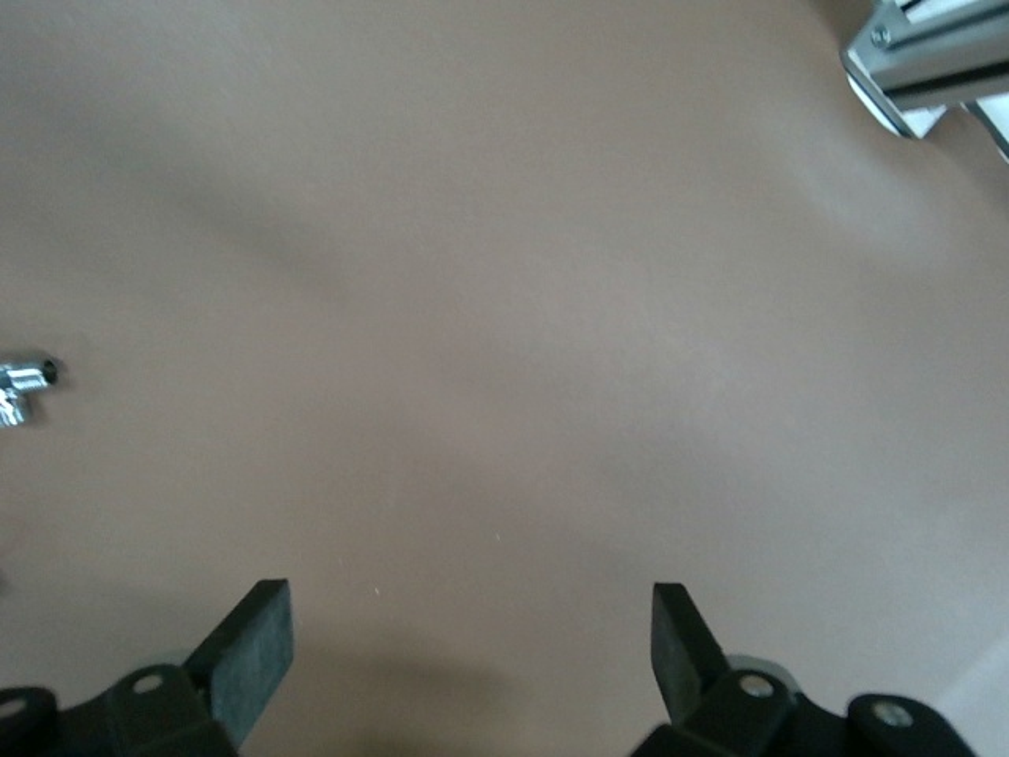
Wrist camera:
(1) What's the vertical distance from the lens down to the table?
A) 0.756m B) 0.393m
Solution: B)
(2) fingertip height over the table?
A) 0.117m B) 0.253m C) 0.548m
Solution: B)
